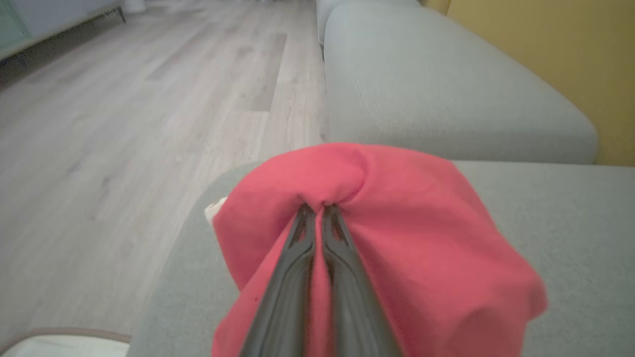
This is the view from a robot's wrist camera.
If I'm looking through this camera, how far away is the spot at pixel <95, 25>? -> 2042 millimeters
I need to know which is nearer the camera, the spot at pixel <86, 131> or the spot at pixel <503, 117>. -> the spot at pixel <503, 117>
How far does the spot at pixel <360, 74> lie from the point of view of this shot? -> 604 millimeters
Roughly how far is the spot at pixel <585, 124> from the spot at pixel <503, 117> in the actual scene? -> 218 millimeters
